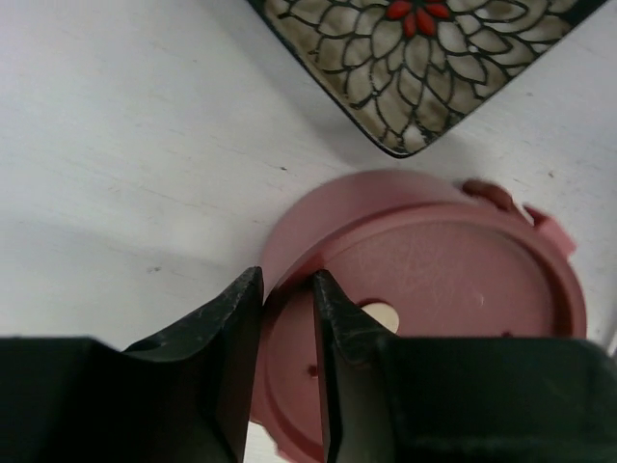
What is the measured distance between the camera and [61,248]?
0.656ft

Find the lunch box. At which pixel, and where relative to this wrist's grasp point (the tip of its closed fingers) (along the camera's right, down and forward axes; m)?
[454,281], offset (0.069, 0.002, 0.007)

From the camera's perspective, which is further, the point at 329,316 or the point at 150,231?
the point at 150,231

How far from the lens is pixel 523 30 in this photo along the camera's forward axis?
16.3 centimetres

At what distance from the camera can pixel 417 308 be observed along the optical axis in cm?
16.0

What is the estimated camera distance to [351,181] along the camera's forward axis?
191 mm

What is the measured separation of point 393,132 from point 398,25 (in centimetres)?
4.7

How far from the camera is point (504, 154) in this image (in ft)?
0.662

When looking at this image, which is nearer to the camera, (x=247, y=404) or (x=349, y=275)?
(x=247, y=404)

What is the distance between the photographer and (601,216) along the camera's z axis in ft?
0.723

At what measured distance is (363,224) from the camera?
0.450 ft

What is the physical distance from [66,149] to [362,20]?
15.1 cm

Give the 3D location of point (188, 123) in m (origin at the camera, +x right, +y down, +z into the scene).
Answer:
(-0.055, -0.054, 0.183)

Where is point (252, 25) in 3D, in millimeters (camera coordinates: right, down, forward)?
(-22, -95, 170)

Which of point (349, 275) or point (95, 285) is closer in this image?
point (349, 275)

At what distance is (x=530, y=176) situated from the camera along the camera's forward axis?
207 mm

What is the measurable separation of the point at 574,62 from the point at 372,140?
0.117 m

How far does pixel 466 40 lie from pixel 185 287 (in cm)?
18.8
